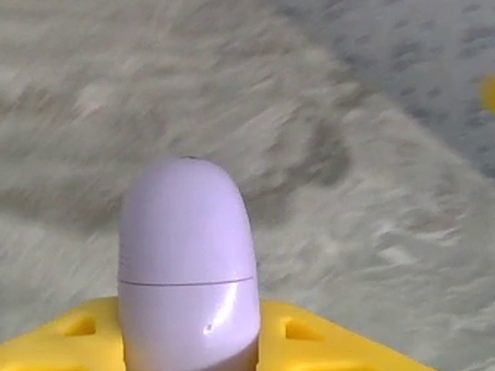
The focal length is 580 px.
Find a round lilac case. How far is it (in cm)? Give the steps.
Position in the image: (189, 286)
Edge pixels: (120, 319), (258, 312)
Size in the image = √((258 − 120)² + (319 − 312)²) = 138 px
Physical size ≈ 1.8 cm
Distance = focal length × physical size / size in the image = 580 × 1.8 / 138 = 7.6 cm
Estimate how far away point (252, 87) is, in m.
0.613
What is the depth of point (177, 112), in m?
0.533
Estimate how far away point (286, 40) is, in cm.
72.1
